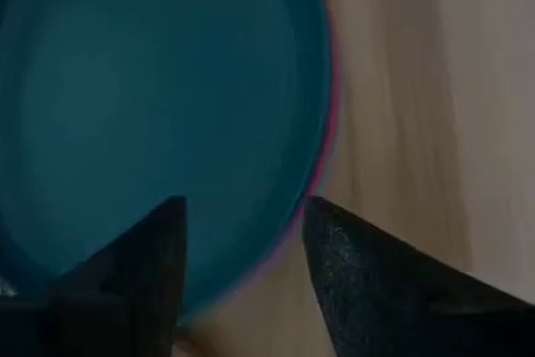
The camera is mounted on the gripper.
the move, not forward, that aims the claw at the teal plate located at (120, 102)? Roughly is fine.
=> Left: 57 millimeters; up: 4 millimeters
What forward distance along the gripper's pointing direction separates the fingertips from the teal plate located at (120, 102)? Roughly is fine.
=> 108 millimeters
